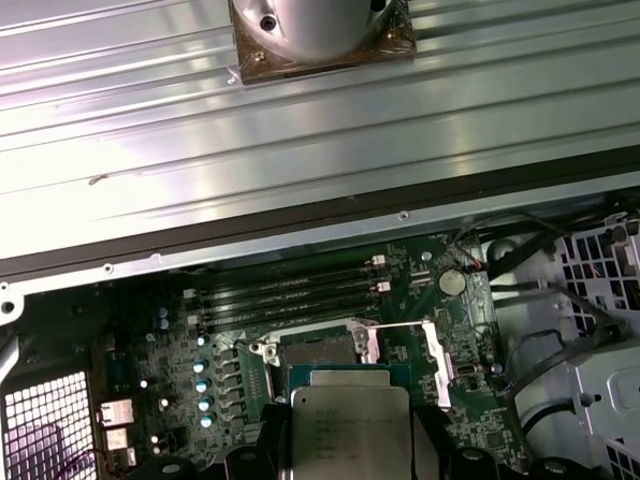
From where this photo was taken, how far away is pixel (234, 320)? 33.5 centimetres
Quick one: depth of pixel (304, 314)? 33.4 centimetres
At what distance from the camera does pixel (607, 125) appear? 37.0 centimetres
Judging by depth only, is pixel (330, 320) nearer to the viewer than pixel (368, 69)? yes
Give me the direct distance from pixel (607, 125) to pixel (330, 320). 29.7 centimetres
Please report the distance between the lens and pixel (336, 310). 33.4 centimetres
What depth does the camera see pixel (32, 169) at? 38.3 centimetres
